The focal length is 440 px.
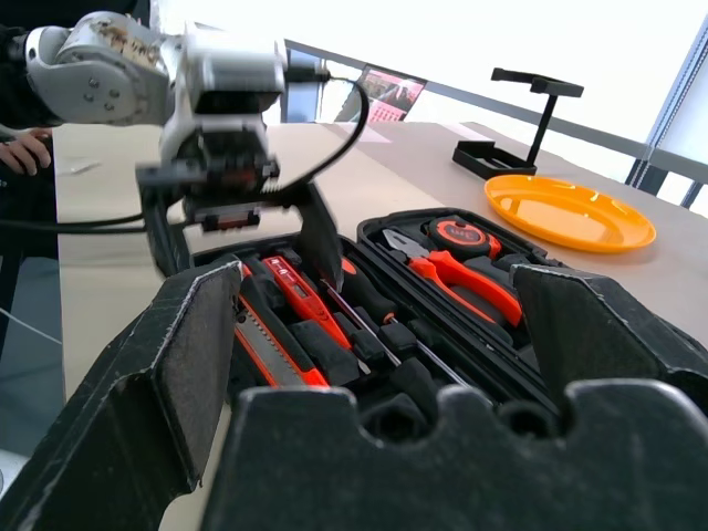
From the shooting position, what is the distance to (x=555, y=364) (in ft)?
0.280

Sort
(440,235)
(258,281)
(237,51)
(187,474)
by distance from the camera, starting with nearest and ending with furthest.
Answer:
(187,474) → (237,51) → (258,281) → (440,235)

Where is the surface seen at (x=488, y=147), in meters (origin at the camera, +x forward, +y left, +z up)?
(0.726, -0.225, 0.185)

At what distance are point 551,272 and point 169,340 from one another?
0.070 meters

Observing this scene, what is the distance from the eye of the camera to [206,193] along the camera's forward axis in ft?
0.807

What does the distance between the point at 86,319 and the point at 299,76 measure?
19.9 cm

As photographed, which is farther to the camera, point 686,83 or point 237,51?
point 686,83

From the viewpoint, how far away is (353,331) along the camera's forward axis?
26.8 centimetres

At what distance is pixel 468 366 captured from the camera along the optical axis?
25.3 centimetres

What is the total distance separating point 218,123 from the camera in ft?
0.767

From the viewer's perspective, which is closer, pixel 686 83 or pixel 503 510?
pixel 503 510

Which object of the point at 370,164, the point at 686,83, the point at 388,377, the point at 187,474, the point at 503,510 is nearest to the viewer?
the point at 503,510

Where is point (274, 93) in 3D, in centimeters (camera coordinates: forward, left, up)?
(21.3, 3.7, 8.1)

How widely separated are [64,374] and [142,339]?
0.219 meters

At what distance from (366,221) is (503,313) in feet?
0.467

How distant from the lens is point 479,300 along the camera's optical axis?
1.037ft

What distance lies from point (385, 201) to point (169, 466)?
0.457 meters

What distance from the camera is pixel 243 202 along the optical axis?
264mm

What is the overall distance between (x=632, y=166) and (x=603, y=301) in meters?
1.015

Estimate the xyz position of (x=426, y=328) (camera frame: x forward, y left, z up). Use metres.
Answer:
(0.274, -0.046, -0.043)

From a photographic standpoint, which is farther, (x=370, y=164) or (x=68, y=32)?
(x=370, y=164)

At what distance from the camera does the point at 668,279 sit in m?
0.442

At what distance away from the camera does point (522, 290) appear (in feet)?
0.329
